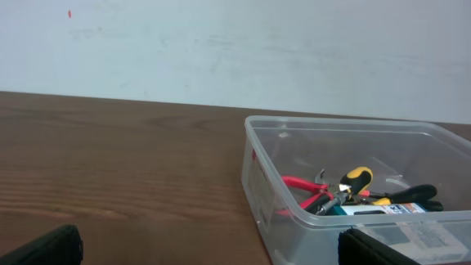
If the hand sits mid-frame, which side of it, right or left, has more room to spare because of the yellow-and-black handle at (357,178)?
Left.
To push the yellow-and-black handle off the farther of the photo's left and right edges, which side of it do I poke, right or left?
Right.
